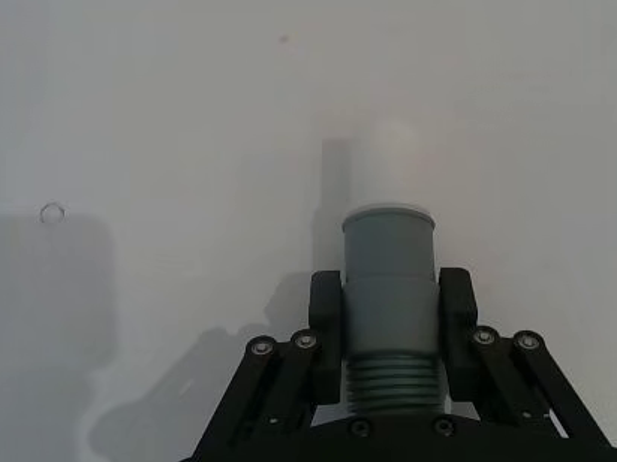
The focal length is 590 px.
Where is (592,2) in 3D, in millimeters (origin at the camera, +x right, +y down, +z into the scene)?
(101, -82, 199)

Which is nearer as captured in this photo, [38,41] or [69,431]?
[69,431]

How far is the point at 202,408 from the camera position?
0.168 m

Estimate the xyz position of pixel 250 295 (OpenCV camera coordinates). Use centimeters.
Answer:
(-1.7, 1.9, 17.7)

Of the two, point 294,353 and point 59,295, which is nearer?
point 294,353

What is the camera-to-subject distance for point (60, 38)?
0.201 m

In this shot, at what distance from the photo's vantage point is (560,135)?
0.601 feet

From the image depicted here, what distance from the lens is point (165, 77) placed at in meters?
0.197

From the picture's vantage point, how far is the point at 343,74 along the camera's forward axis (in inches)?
7.73

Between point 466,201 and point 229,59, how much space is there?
0.299 ft

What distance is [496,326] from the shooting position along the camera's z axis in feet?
0.550

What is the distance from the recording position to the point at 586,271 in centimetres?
16.9

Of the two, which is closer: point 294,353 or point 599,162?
point 294,353

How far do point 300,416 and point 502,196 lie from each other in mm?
91

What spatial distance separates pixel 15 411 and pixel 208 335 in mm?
54

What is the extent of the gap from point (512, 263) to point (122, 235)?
4.60 inches

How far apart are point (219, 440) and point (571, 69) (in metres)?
0.160

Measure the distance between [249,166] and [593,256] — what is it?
0.359 feet

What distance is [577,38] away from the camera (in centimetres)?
19.5

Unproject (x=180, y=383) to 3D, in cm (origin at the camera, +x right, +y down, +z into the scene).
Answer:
(-3.6, 4.3, 17.0)

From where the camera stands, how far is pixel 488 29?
0.199m
